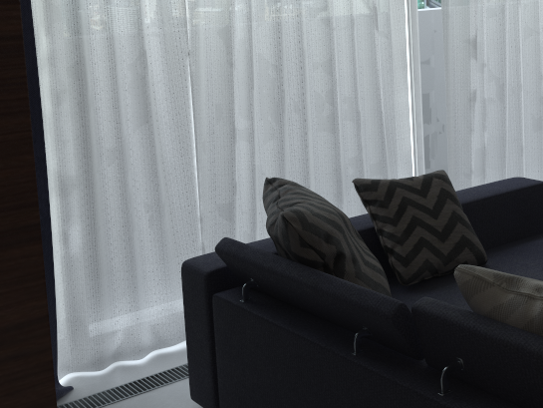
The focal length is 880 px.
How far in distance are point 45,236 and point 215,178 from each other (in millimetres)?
714

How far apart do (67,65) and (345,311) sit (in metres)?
1.42

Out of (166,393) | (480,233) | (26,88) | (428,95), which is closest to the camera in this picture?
(26,88)

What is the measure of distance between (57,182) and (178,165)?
18.1 inches

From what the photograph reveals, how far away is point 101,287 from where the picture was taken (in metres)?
3.27

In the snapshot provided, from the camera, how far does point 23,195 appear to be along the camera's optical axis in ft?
4.32

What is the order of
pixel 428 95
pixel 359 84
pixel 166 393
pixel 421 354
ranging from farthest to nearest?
1. pixel 428 95
2. pixel 359 84
3. pixel 166 393
4. pixel 421 354

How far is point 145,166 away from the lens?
3.28 meters

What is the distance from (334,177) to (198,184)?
644mm

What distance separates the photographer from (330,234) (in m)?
2.45

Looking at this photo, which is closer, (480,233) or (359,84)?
(480,233)

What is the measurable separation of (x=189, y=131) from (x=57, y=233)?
2.00 feet

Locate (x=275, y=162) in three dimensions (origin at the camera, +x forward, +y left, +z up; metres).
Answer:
(3.60, -0.02, 0.17)

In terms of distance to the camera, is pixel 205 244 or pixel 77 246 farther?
pixel 205 244

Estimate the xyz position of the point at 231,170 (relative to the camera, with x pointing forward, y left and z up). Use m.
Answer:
(3.46, 0.16, 0.13)

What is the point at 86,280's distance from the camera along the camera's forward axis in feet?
10.7

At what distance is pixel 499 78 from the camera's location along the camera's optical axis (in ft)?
13.8

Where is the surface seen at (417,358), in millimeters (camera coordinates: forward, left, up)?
(2130, -347, -361)

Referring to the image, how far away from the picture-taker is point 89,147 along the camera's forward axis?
3126mm

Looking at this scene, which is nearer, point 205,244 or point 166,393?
point 166,393

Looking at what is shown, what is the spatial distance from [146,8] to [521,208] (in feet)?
5.49

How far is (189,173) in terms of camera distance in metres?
3.41

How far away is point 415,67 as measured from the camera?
4.06 meters
